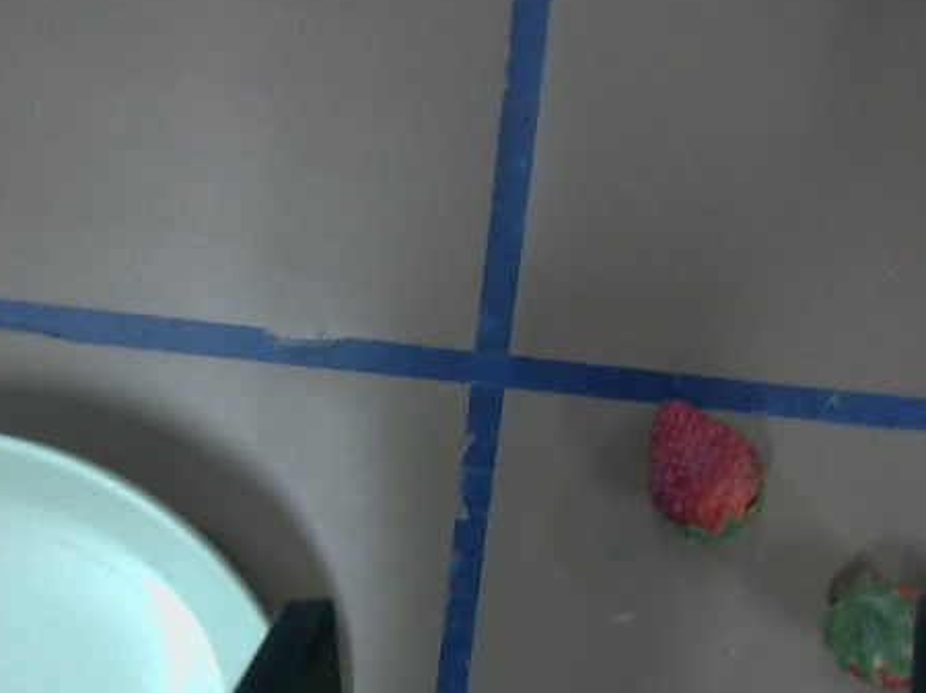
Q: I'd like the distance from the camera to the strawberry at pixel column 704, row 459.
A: ~257 mm
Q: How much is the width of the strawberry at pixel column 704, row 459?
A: ~33 mm
